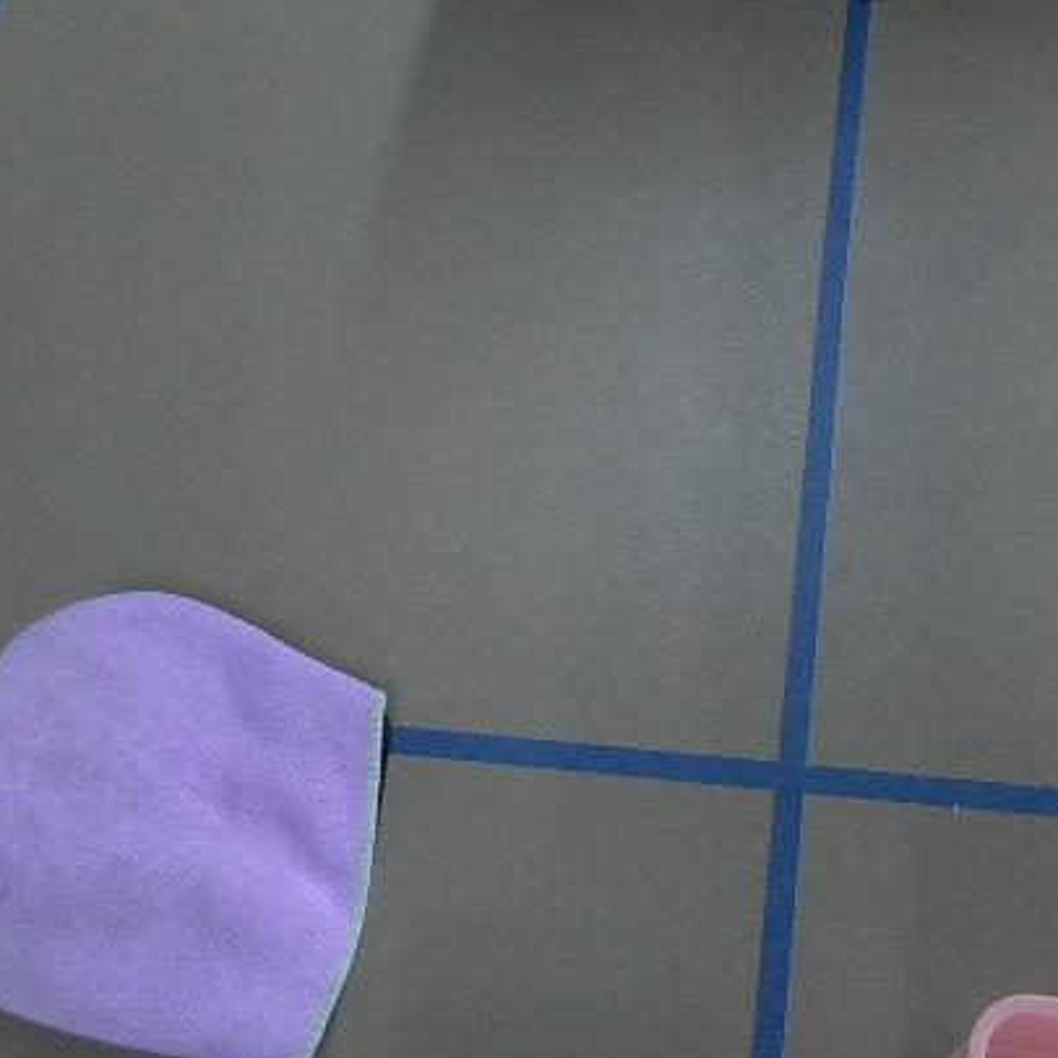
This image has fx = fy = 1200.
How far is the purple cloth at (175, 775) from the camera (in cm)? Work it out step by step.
Real size ≈ 14.4 cm
Edge pixels: (101, 1037), (222, 614)
Size in the image = sqrt((222 - 101)^2 + (1037 - 614)^2) = 440 px
Distance from the camera = focal length * real size / size in the image = 1200 * 14.4 / 440 = 39.3 cm
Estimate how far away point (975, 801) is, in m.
0.414
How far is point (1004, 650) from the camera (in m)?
0.432
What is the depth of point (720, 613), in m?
0.440
